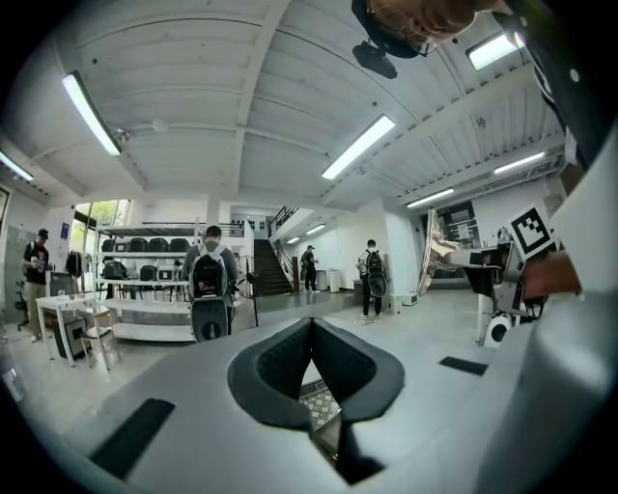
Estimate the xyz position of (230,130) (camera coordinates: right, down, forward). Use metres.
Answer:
(-1.000, -1.461, 1.434)

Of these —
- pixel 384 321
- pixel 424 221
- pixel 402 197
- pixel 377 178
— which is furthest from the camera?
pixel 424 221

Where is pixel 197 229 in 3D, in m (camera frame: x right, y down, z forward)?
(-1.668, -0.239, 1.863)

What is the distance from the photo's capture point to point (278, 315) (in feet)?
9.178

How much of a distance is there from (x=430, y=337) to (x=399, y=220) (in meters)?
3.038

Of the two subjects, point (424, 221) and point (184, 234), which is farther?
point (424, 221)

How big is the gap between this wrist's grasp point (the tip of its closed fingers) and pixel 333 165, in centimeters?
203.5

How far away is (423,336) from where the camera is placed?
1.570 metres

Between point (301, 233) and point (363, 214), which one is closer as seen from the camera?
point (363, 214)

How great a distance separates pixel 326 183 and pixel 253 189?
5.149 feet

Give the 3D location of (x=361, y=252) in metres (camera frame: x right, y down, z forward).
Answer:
(1.488, 0.206, 3.954)

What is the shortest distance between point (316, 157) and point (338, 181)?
0.911m

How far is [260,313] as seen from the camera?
8.862ft

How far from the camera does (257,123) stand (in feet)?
4.619

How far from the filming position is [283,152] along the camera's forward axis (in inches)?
78.70

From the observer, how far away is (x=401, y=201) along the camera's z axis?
3568 mm

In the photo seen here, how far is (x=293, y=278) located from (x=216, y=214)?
10.560ft

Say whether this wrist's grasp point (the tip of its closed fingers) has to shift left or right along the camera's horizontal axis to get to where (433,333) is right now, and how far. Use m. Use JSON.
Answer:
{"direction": "right", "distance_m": 1.821}

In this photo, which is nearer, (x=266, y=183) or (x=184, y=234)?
(x=184, y=234)

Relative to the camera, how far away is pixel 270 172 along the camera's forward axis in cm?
243.0

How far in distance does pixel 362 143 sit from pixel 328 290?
14.125 feet

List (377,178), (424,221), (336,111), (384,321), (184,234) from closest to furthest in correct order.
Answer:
(336,111) → (184,234) → (384,321) → (377,178) → (424,221)

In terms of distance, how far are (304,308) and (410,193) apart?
3.970 meters

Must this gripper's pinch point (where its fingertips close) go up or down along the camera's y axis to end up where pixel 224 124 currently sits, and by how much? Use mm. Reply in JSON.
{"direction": "up", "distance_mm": 1525}

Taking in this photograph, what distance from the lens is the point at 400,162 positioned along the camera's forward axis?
86.86 inches

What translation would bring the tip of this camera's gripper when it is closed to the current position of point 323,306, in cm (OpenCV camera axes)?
(35.5, 142.1, 320.6)

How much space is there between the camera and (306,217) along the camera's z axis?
4.337 m
